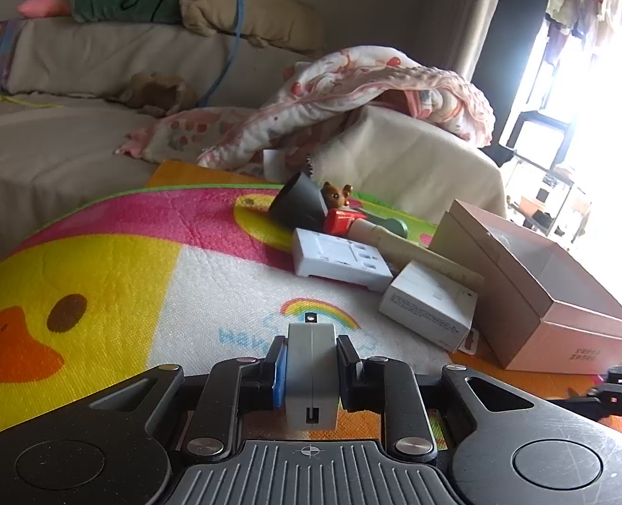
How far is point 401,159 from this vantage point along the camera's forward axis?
0.481m

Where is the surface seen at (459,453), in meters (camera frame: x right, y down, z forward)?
(0.029, 0.039, 0.057)

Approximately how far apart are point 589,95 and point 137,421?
3.063m

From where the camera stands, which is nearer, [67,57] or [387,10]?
[67,57]

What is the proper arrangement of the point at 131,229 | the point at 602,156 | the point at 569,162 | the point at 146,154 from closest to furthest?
the point at 131,229, the point at 146,154, the point at 602,156, the point at 569,162

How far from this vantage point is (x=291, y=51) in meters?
0.930

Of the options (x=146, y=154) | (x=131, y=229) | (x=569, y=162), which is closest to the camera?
(x=131, y=229)

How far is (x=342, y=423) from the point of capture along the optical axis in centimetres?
15.4

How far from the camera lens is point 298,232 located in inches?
11.05

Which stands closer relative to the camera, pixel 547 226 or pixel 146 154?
pixel 146 154

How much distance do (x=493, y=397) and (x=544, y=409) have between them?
0.64 inches

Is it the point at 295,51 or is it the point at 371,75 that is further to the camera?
the point at 295,51

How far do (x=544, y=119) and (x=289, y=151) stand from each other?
2869mm

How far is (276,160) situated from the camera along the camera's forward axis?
18.75 inches

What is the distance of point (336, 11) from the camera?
101.8 cm

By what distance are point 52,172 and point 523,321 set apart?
0.647m

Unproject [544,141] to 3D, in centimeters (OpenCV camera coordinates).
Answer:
(196.0, -93.7, 240.0)

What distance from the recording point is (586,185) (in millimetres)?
1711

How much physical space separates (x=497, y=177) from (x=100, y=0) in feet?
3.719

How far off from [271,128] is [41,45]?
1.021 meters

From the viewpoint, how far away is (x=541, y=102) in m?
2.221

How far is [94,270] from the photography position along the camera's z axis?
0.189 meters

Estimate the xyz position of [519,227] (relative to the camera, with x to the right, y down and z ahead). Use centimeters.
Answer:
(26.7, -3.2, 39.7)
